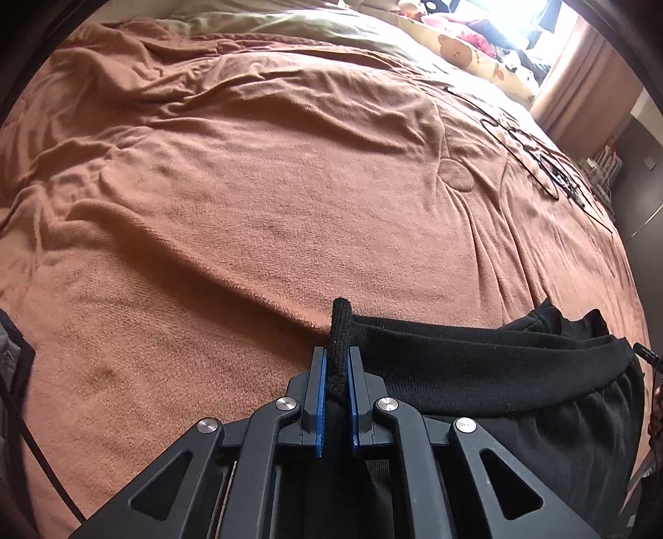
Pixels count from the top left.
[INFO] the black garment at (489,373) distance from lens: 13 cm
[INFO] camera-nearest of the spot at (439,287) and the spot at (159,270): The spot at (159,270)
[INFO] far object the spot at (439,422) vs the spot at (427,366): The spot at (427,366)
[INFO] camera-to-spot at (538,188) distance: 28 cm
[INFO] range to the spot at (386,100): 27 cm
